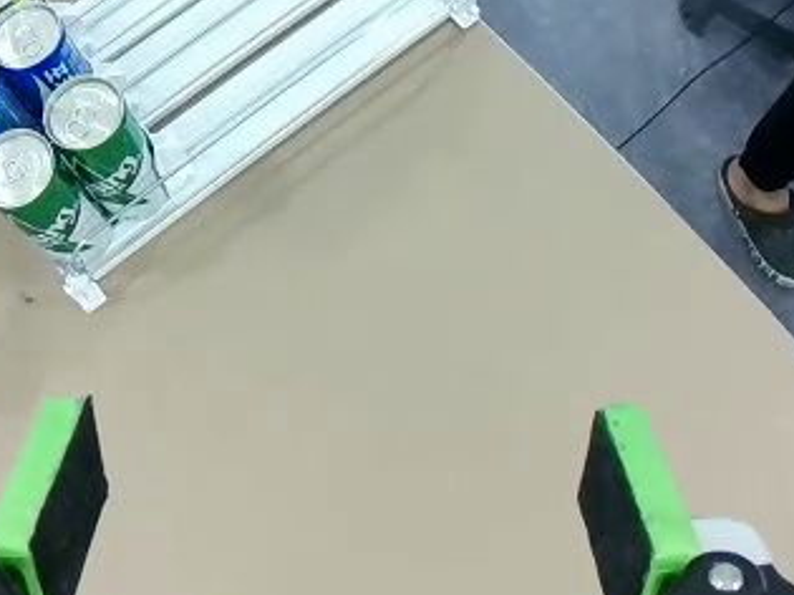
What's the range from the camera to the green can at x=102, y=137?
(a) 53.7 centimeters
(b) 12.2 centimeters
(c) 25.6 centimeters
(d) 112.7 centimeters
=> a
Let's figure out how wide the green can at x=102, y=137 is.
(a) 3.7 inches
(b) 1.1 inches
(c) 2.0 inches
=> c
